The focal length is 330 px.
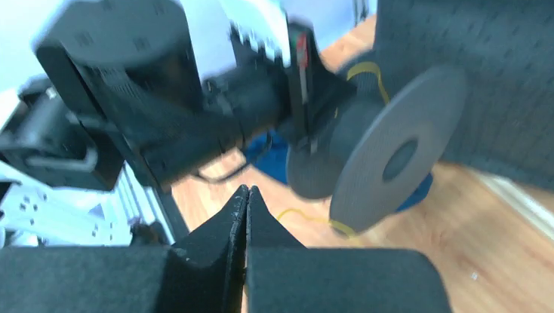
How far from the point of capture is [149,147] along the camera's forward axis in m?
0.19

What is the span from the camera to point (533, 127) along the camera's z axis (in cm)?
38.7

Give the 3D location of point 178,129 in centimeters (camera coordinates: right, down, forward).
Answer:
(-5.6, -1.5, 18.1)

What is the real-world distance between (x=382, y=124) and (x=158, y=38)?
0.608 ft

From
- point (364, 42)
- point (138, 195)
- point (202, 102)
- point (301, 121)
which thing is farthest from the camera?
point (364, 42)

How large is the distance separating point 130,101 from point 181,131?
38 mm

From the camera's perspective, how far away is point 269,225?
0.311 ft

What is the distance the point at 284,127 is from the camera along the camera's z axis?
10.17 inches

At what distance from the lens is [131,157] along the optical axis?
7.58 inches

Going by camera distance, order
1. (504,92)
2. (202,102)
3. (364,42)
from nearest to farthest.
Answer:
(202,102) → (504,92) → (364,42)

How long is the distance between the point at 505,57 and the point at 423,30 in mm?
81

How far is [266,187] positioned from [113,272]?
651mm

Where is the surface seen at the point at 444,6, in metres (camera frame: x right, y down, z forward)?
(0.165, -0.148, 0.323)

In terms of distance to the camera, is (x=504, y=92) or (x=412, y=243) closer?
(x=504, y=92)

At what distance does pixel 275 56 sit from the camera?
21.4cm

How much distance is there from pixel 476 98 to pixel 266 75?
0.29 meters

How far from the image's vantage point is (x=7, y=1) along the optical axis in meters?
0.49

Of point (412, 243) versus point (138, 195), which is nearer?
point (412, 243)

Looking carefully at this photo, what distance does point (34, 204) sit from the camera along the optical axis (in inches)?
15.44

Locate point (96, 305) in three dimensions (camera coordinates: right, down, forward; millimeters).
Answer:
(-17, 14, 29)

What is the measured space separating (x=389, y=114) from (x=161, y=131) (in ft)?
0.58

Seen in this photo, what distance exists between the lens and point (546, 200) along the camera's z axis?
524 millimetres

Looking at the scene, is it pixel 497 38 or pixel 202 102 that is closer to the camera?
pixel 202 102
